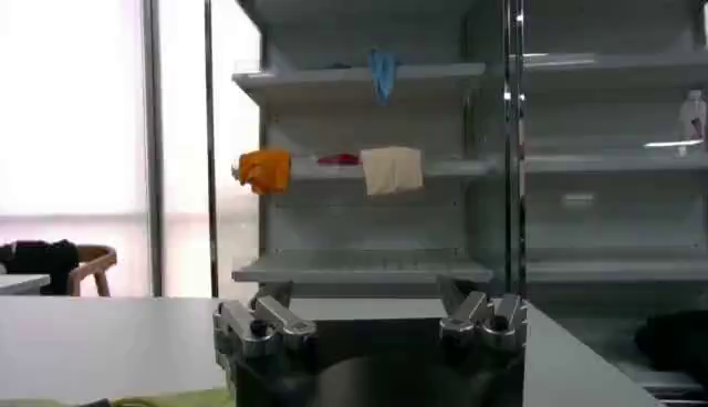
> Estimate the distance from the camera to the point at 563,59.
About 117.6 cm.
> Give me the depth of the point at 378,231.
About 161.3 cm.
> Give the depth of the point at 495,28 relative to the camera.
About 116.3 cm.
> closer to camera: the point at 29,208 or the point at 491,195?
The point at 491,195.
